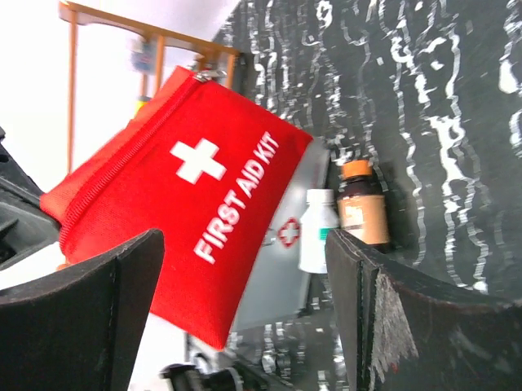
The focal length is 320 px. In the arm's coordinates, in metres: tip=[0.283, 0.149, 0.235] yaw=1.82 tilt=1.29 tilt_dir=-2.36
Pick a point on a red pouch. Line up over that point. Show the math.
Red pouch: at (200, 169)
Spot straight below the gripper: (480, 232)
Gap right in the image ≈ -0.069 m
Gap up in the image ≈ 0.042 m
Image right, in the arm's axes = (cos(yaw), sin(yaw)) = (cos(1.82), sin(1.82)) = (-0.247, 0.969)
Image up, in the arm's axes = (-sin(yaw), cos(yaw)) = (-0.969, -0.247)
Move = gap right * image right + gap up * image up = -0.069 * (-0.247, 0.969) + 0.042 * (-0.969, -0.247) = (-0.024, -0.077) m
New position = tip + move = (0.283, 0.149) + (-0.024, -0.077) = (0.259, 0.072) m
Length of the move = sqrt((-0.024)^2 + (-0.077)^2) = 0.081 m
Lined up before the move (within 0.02 m)? 0.081 >= 0.02, so no
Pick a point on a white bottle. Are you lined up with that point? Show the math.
White bottle: at (320, 217)
Spot straight below the gripper: (480, 232)
Gap right in the image ≈ -0.151 m
Gap up in the image ≈ 0.017 m
Image right, in the arm's axes = (cos(yaw), sin(yaw)) = (cos(1.82), sin(1.82)) = (-0.247, 0.969)
Image up, in the arm's axes = (-sin(yaw), cos(yaw)) = (-0.969, -0.247)
Move = gap right * image right + gap up * image up = -0.151 * (-0.247, 0.969) + 0.017 * (-0.969, -0.247) = (0.021, -0.151) m
New position = tip + move = (0.283, 0.149) + (0.021, -0.151) = (0.304, -0.002) m
Length of the move = sqrt(0.021^2 + (-0.151)^2) = 0.152 m
Lined up (within 0.02 m)? 0.152 >= 0.02, so no
